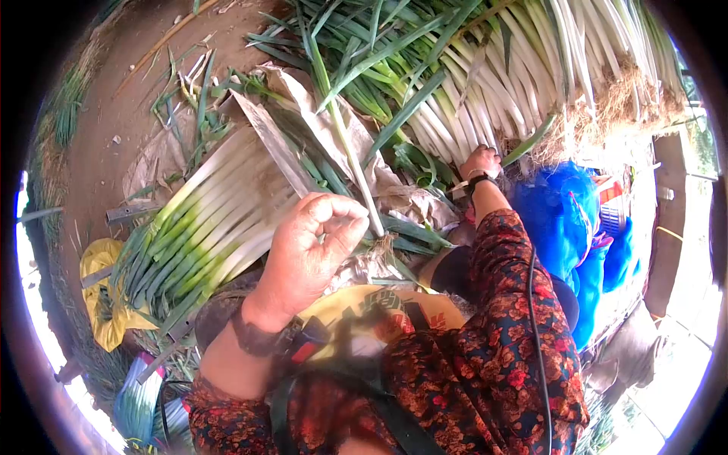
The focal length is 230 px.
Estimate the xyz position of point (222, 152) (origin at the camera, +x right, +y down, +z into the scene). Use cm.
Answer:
(-32.7, -17.8, 41.0)

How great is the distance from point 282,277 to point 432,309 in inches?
14.57

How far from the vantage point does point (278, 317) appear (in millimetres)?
185

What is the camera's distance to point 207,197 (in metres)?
0.447

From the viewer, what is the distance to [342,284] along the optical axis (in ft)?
2.343

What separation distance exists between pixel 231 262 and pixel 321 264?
389 millimetres

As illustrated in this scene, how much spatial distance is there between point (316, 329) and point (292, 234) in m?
0.103

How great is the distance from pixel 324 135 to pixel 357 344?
506 millimetres

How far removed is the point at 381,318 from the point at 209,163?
50.8 cm

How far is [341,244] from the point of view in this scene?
19.8 cm

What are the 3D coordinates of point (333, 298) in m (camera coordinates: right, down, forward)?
(-0.070, 0.116, 0.401)

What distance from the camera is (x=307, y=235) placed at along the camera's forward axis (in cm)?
19.5

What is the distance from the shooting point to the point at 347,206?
22.3 centimetres

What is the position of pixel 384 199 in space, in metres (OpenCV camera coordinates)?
(0.030, -0.092, 0.618)

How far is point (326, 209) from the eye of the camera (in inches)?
8.31

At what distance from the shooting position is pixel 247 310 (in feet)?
0.607

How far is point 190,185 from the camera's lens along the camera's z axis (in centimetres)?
41.4
